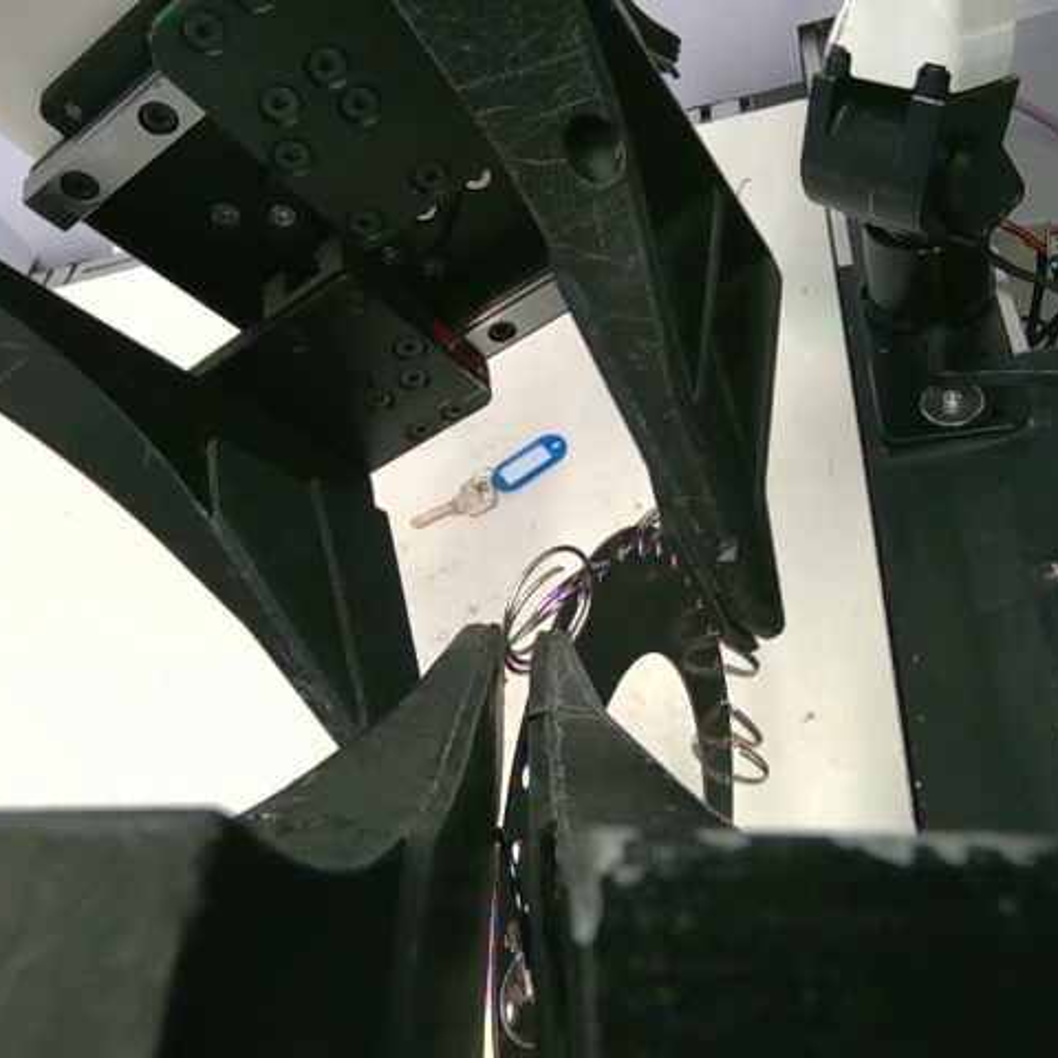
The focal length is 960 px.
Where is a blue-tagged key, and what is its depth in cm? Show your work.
Location: (541, 452)
Opposite edges: (495, 486), (562, 441)
Size in pixels = sqrt((562 - 495)^2 + (486 - 441)^2) = 81 px
Real size: about 4.8 cm
Depth = focal length * real size / size in pixels = 960 * 4.8 / 81 = 56.9 cm
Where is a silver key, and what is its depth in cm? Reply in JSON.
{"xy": [477, 497], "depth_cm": 55.7}
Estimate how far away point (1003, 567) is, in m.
0.429
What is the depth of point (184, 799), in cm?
50.3
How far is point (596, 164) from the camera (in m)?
0.135
